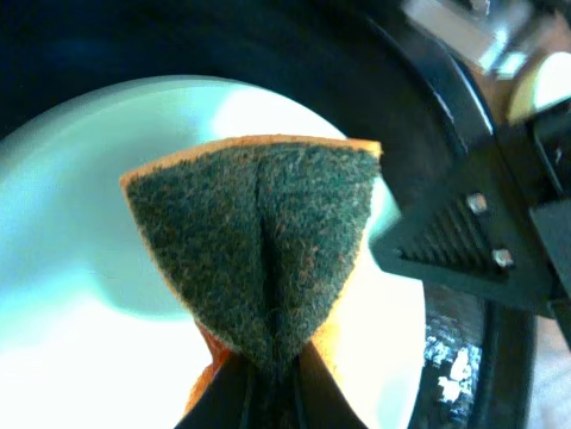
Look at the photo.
the spot at pixel (534, 298) range from camera (meters): 0.133
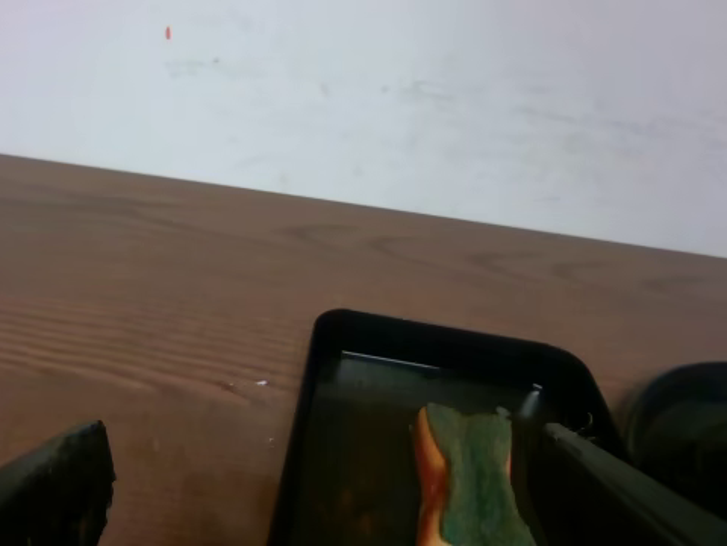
the spot at pixel (585, 241) range from camera (meters): 0.631
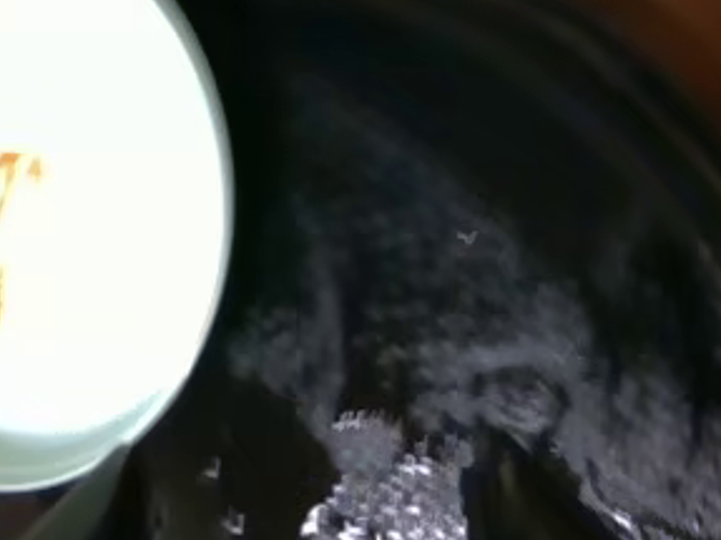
the spot at pixel (493, 227) range from camera (meters): 0.224
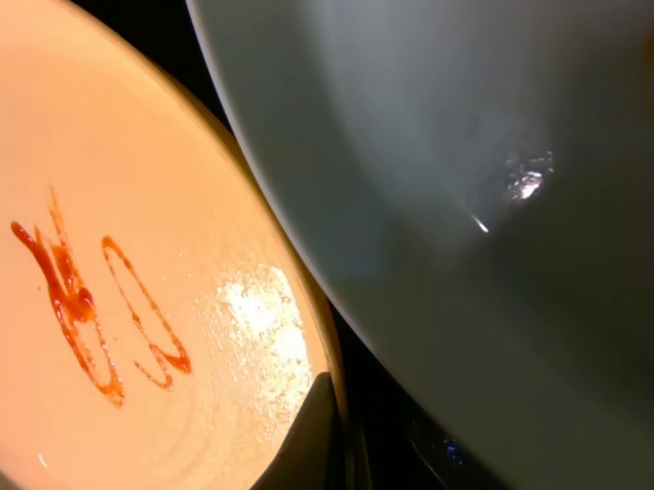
the spot at pixel (211, 327) range from camera (meters): 0.104
